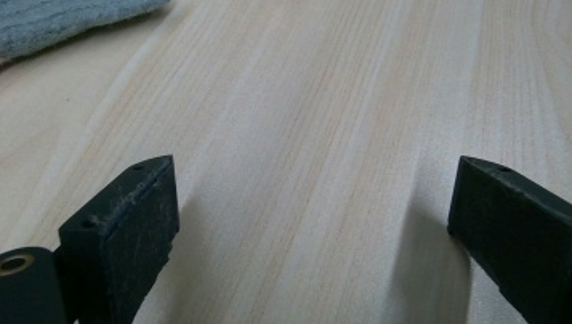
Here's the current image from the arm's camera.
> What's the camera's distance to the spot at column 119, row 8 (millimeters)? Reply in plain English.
131 millimetres, roughly.
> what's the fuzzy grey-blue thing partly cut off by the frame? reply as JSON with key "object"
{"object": "piece of soft knit or fleecy fabric"}
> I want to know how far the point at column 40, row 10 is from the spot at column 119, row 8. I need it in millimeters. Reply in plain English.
About 30 millimetres.
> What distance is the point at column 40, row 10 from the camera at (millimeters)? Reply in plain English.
Approximately 130 millimetres.
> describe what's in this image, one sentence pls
A wrist or gripper camera view of a light wood-grain surface, with a black gripper finger on each side and part of a grey-blue fabric item at the top left.
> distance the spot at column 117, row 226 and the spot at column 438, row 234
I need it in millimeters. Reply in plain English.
About 88 millimetres, straight-line.
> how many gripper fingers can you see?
There are two gripper fingers in view.
